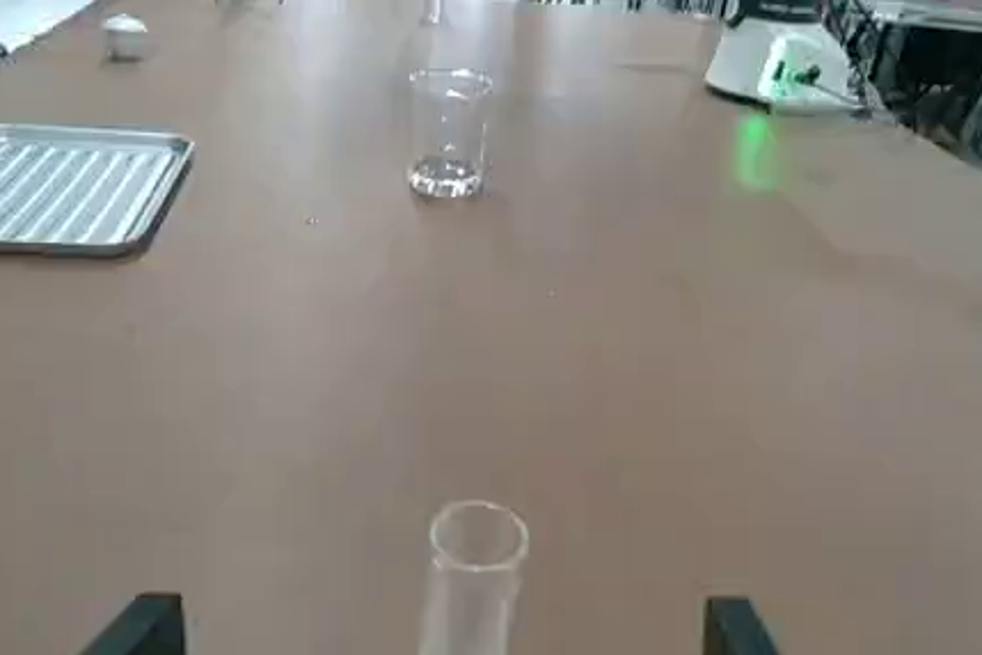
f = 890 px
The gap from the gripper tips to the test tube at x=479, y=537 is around 0.017 meters.
